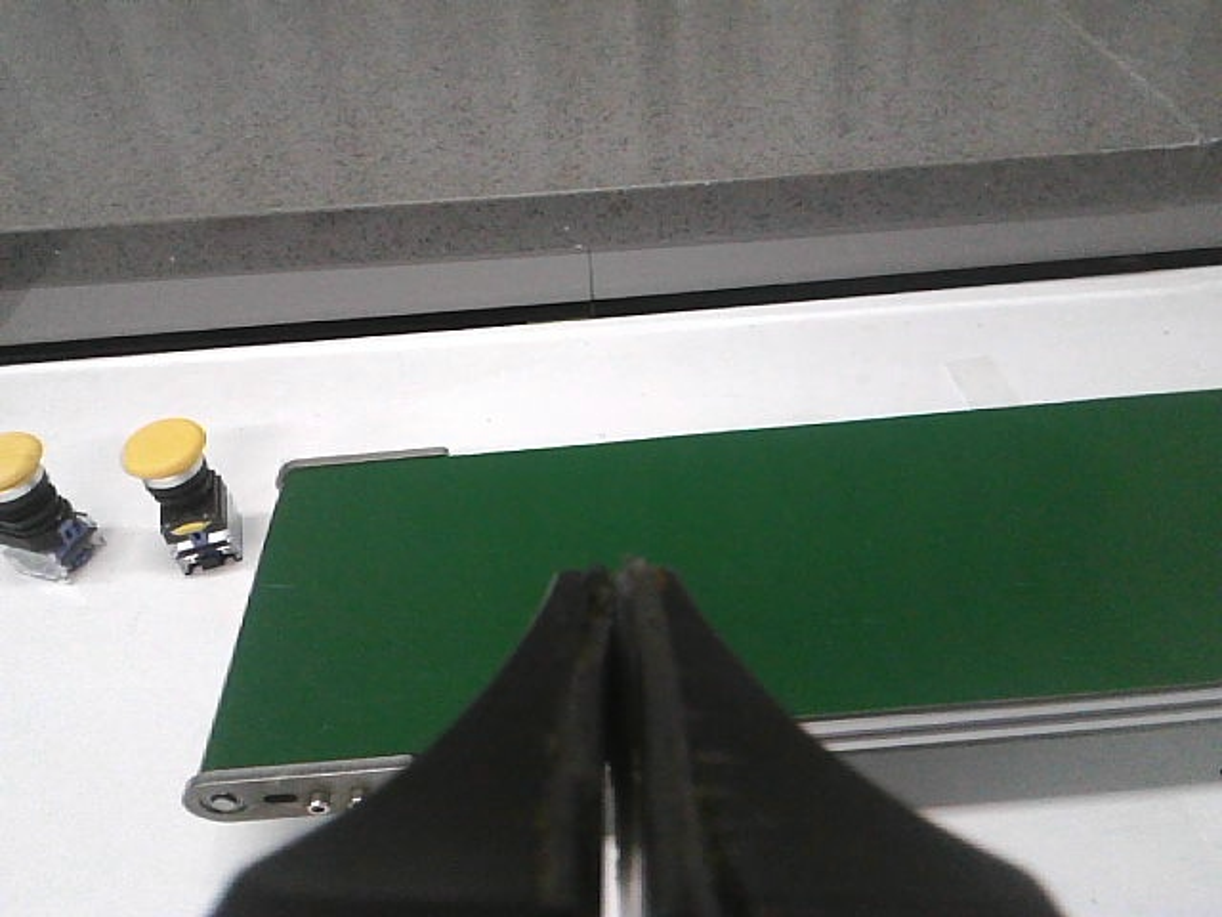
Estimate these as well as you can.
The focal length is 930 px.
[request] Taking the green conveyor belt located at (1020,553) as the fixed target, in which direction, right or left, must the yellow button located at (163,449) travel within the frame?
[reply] right
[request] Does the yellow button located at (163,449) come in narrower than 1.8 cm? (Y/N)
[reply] N
